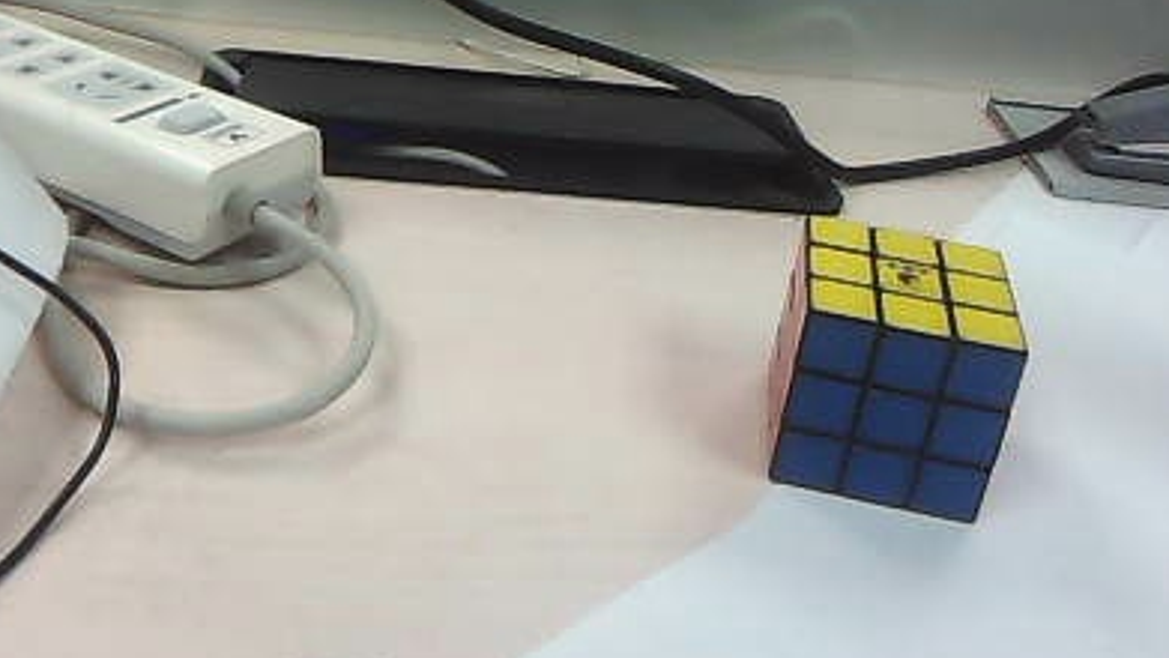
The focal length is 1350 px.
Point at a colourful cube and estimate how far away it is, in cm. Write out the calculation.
Position in the image: (898, 363)
Opposite edges: (870, 501), (927, 237)
Size in the image = √((927 − 870)² + (501 − 237)²) = 270 px
Physical size ≈ 7.7 cm
Distance from the camera = focal length × physical size ÷ size in the image = 1350 × 7.7 ÷ 270 = 38.5 cm
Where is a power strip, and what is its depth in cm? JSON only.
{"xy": [100, 118], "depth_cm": 44.3}
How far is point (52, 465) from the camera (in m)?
0.355
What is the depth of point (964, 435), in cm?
36.4
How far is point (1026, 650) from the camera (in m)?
0.335
